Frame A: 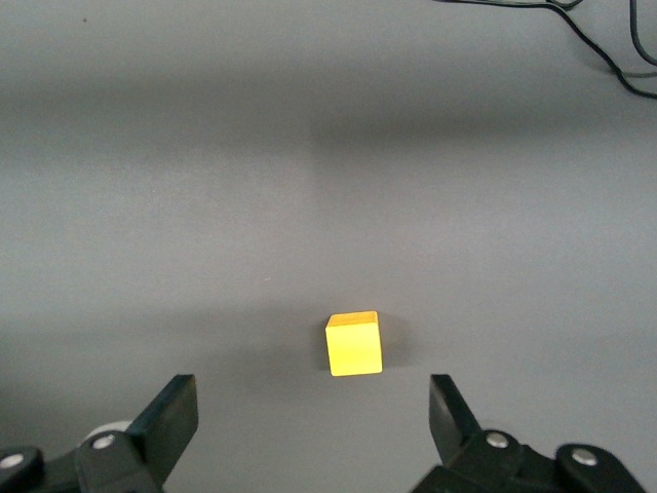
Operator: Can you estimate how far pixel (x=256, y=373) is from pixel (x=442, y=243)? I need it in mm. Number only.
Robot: 252
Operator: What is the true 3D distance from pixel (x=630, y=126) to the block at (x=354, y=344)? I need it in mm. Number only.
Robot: 346
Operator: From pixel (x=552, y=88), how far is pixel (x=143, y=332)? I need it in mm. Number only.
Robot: 515
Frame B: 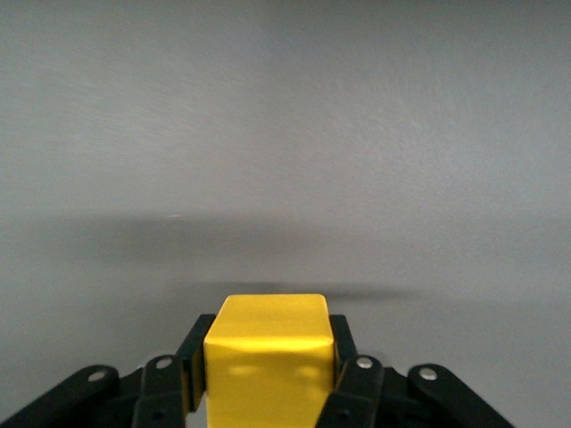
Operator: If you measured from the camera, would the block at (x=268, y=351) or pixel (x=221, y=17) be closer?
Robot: block at (x=268, y=351)
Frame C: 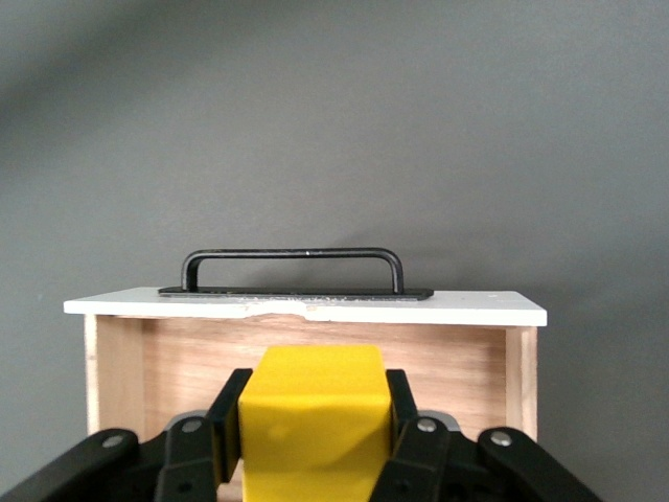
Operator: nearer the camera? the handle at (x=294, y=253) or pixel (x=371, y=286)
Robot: handle at (x=294, y=253)
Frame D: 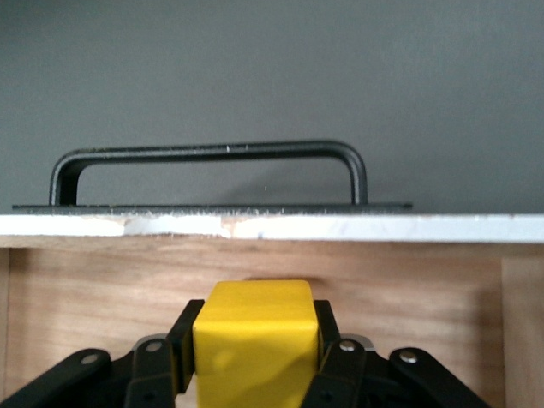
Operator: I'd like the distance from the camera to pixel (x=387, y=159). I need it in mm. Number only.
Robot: 291
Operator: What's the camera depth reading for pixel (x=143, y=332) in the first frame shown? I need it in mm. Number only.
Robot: 461
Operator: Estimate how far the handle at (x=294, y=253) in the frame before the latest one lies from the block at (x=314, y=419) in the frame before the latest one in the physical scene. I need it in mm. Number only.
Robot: 167
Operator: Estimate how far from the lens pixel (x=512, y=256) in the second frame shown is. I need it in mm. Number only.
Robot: 220
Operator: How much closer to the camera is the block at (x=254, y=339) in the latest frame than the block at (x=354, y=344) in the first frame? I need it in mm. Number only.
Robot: 256
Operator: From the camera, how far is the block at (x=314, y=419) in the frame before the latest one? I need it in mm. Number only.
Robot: 129
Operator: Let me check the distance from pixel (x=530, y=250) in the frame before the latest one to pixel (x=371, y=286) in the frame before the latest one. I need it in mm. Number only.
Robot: 161
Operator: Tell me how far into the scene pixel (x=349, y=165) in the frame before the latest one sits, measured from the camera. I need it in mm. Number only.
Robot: 419
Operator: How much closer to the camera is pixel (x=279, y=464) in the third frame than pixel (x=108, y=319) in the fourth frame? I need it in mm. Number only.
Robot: 75
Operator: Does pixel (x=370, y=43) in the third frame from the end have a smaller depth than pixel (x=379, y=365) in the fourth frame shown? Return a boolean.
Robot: false
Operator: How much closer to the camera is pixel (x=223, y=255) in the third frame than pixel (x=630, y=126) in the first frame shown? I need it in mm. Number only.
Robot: 91
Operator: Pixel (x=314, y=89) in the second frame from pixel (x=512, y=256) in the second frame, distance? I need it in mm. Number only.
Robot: 165
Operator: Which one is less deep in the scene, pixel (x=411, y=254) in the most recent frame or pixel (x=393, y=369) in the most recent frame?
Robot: pixel (x=393, y=369) in the most recent frame
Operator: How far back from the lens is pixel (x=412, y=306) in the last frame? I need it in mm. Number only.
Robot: 177
